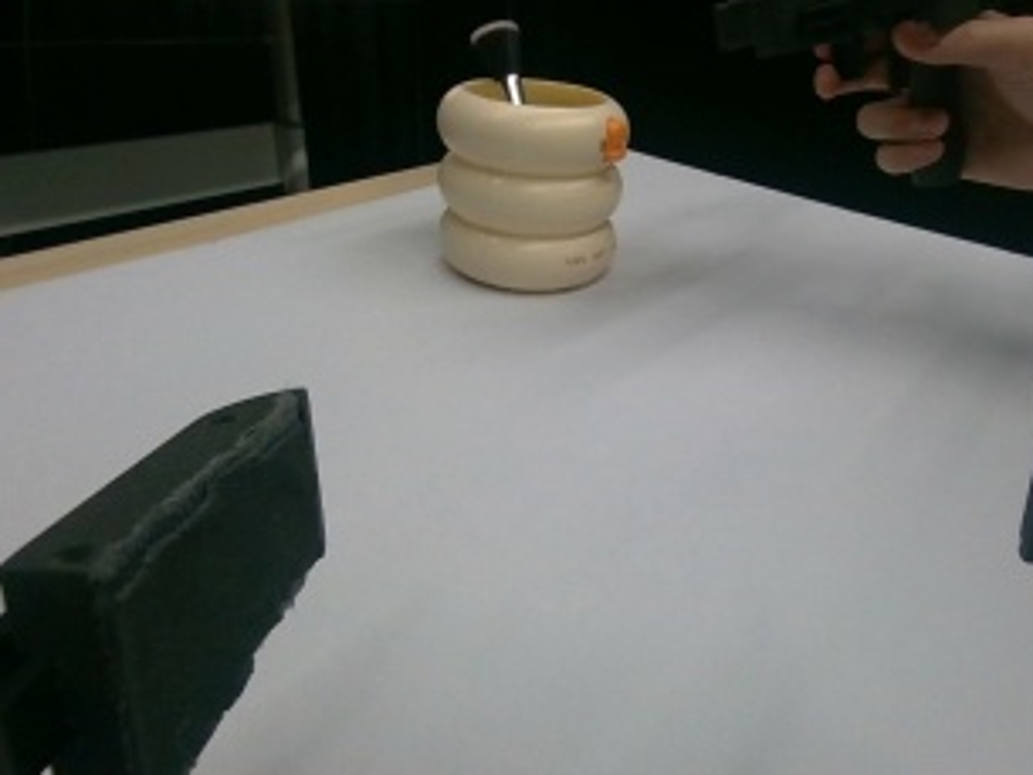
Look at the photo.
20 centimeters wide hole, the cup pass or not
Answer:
yes
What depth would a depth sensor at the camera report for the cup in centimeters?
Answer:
37.1
